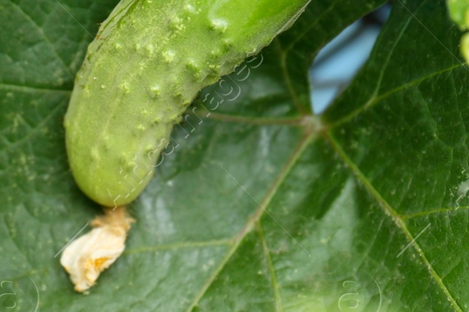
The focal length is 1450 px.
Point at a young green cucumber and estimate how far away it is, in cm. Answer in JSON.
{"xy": [178, 44], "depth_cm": 30.7}
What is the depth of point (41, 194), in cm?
33.2
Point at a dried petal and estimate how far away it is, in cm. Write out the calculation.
Position in the image: (97, 248)
Edges: (72, 287), (124, 209)
Size in pixels = √((124 − 72)² + (287 − 209)²) = 94 px
Physical size ≈ 2.1 cm
Distance from the camera = focal length × physical size ÷ size in pixels = 1450 × 2.1 ÷ 94 = 32.4 cm
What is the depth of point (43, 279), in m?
0.327
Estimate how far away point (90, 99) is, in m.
0.315
